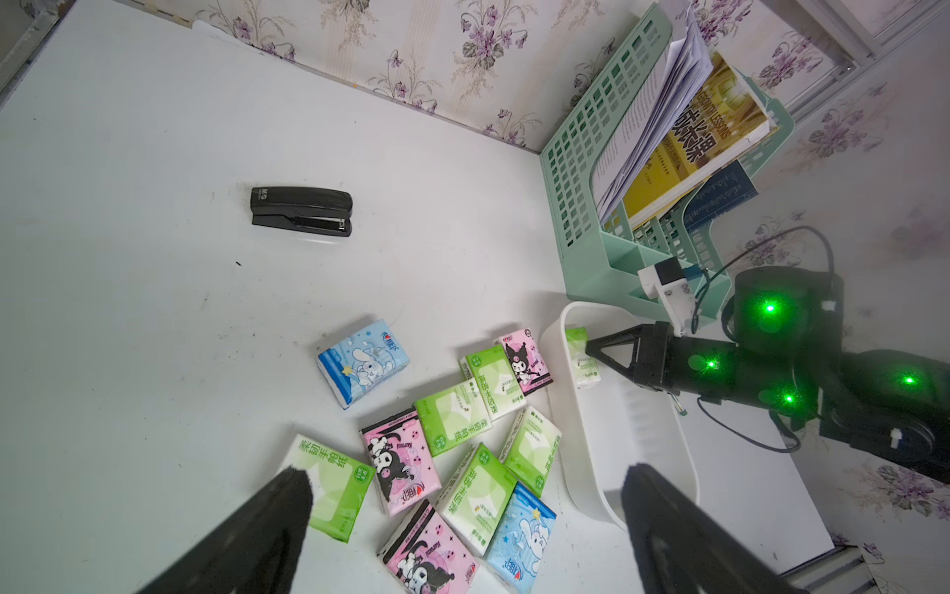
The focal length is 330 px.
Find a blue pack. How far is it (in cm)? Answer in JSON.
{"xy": [519, 543], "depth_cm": 31.4}
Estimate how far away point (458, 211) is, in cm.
51.6
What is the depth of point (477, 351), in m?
0.421
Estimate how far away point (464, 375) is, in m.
0.398
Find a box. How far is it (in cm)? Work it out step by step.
Pixel: (367, 357)
Endpoints: (329, 383), (396, 340)
Apparent size = √((396 − 329)² + (383 − 340)²) = 80 px
Real size ≈ 7.5 cm
Depth = focal length × real size ÷ apparent size = 330 × 7.5 ÷ 80 = 30.9 cm
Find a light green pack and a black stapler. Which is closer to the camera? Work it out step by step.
Light green pack: at (476, 493), depth ≈ 31.6 cm
Black stapler: at (285, 207), depth ≈ 35.7 cm
Comparison: 31.6 < 35.7
Closer to the camera: light green pack
